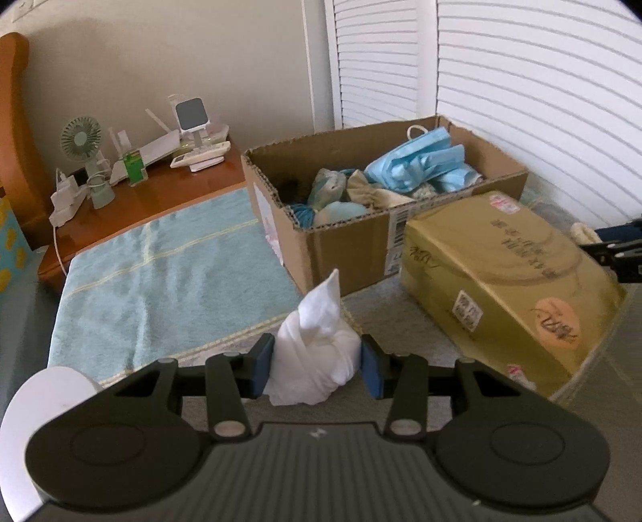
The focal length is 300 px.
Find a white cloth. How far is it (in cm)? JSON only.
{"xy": [317, 350], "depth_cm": 13.3}
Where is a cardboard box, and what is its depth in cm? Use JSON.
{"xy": [525, 303], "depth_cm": 11.5}
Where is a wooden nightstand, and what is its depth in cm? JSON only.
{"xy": [168, 191], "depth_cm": 50.6}
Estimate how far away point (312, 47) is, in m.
0.69
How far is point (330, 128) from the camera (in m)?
0.86
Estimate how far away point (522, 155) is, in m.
0.31
